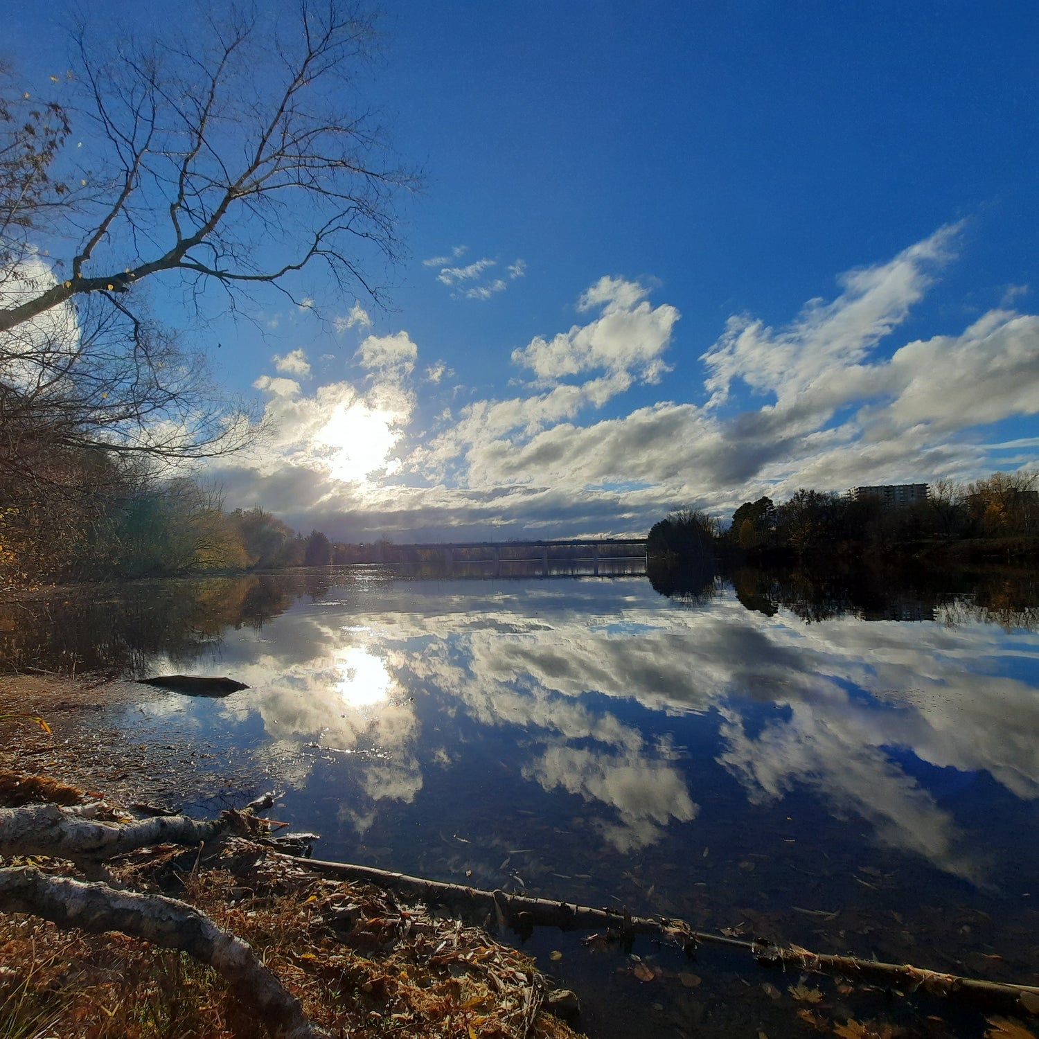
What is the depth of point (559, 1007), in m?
3.75
